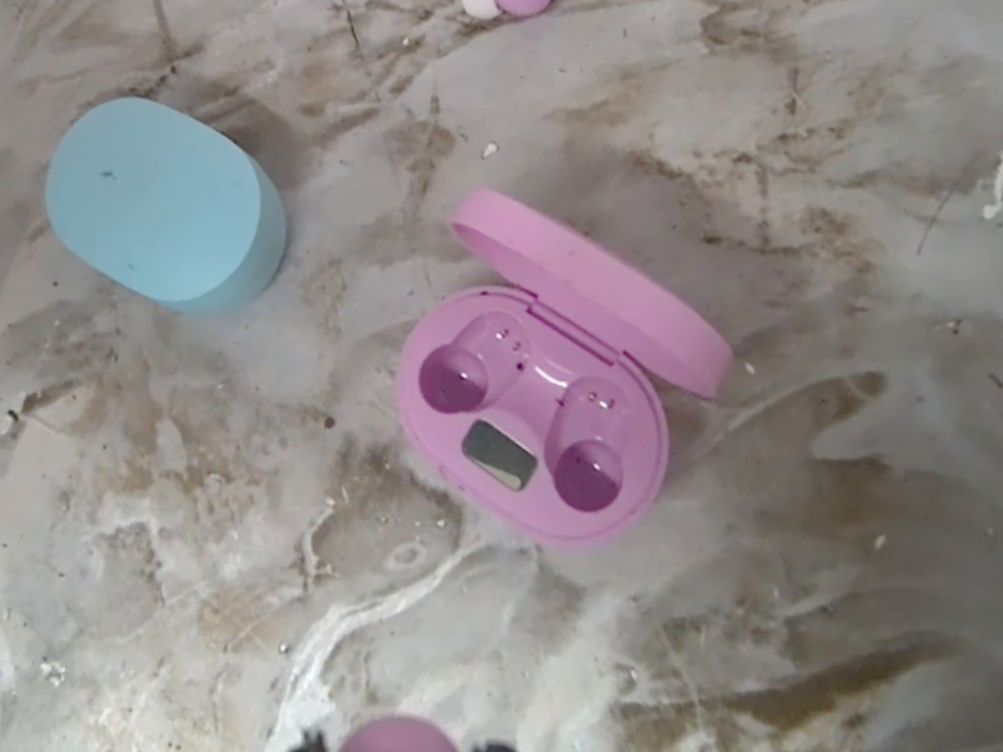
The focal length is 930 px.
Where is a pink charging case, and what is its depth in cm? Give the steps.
Location: (527, 400)
Endpoints: (431, 313), (667, 453)
Apparent size = sqrt((667 - 431)^2 + (453 - 313)^2) = 274 px
Actual size ≈ 5.6 cm
Distance = focal length * actual size / apparent size = 930 * 5.6 / 274 = 19.0 cm
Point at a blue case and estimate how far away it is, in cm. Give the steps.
Location: (160, 199)
Endpoints: (127, 287), (207, 125)
Apparent size = sqrt((207 - 127)^2 + (287 - 125)^2) = 181 px
Actual size ≈ 4.0 cm
Distance = focal length * actual size / apparent size = 930 * 4.0 / 181 = 20.6 cm
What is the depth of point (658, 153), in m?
0.217
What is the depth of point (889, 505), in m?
0.189
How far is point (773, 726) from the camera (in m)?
0.185
